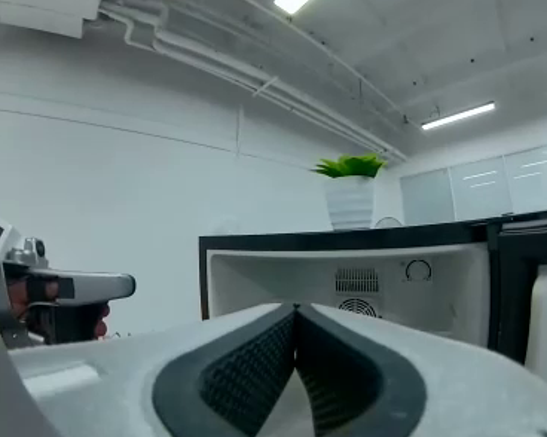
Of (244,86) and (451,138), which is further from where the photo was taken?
(451,138)

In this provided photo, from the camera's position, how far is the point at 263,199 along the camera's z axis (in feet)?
8.455

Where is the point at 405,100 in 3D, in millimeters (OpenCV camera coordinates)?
(2378, -2158, 3330)

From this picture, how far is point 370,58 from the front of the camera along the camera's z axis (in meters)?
2.629

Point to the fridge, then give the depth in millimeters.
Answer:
(424,274), 348 millimeters

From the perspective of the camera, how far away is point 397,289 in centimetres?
37.6

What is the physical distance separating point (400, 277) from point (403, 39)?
11.200ft

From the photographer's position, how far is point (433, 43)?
209.2cm

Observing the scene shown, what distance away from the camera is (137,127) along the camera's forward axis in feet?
6.163

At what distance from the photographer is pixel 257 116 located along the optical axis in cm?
264.7

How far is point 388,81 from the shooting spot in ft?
9.958

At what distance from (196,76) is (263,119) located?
0.956 m

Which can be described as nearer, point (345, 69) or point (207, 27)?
point (207, 27)

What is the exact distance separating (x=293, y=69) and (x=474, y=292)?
3188 mm

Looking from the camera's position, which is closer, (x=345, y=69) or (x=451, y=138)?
(x=345, y=69)

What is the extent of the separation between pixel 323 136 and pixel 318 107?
0.872m

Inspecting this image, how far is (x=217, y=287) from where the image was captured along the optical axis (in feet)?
1.223

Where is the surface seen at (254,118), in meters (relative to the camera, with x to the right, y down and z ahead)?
(-0.251, -1.235, 2.622)
